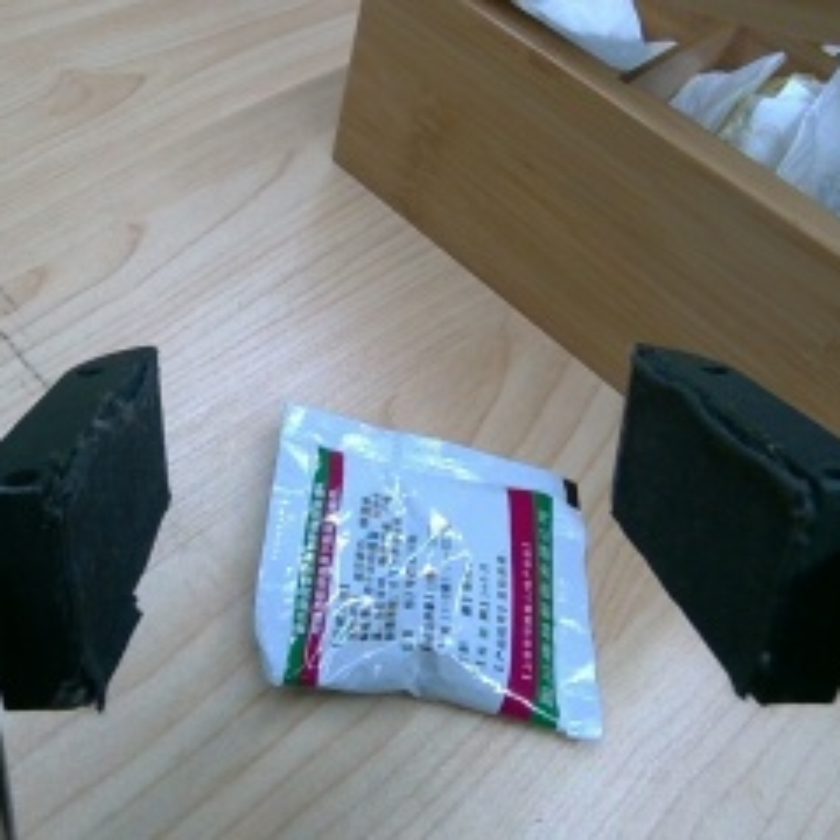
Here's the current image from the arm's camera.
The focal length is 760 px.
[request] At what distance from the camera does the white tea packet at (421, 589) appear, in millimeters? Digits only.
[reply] 174
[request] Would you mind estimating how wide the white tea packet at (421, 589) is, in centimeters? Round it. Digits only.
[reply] 8
